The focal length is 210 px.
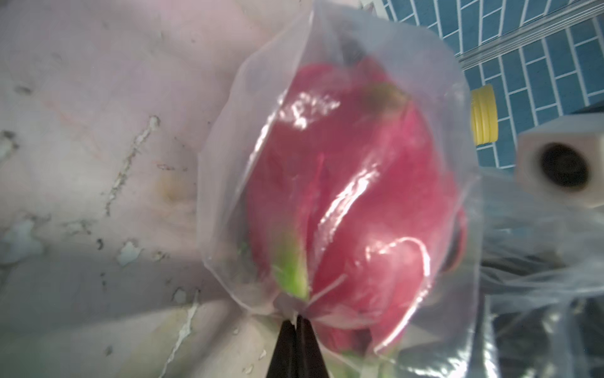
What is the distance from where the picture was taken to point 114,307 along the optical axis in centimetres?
7.2

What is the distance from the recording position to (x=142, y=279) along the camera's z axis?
0.079 meters

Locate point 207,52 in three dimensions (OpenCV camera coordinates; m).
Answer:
(-0.045, -0.072, 0.108)

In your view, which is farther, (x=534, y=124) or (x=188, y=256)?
(x=534, y=124)

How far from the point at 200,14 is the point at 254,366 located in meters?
0.172

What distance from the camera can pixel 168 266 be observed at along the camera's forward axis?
0.280 ft

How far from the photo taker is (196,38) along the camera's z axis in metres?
0.105

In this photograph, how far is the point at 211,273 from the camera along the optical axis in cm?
9.7

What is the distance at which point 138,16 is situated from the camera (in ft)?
0.284

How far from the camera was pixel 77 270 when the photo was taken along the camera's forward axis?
0.219 ft

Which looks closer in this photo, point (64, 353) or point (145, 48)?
point (64, 353)

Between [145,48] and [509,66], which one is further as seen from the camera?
[509,66]

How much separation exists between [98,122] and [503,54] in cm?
88.3

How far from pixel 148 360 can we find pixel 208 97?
107mm

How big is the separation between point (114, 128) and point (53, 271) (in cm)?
4.7

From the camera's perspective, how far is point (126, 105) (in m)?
0.081

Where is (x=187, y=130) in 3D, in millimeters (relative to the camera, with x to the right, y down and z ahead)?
(-49, -31, 96)

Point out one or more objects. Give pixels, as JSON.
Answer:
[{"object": "dragon fruit", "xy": [343, 196]}, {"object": "zip-top bag", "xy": [225, 170]}]
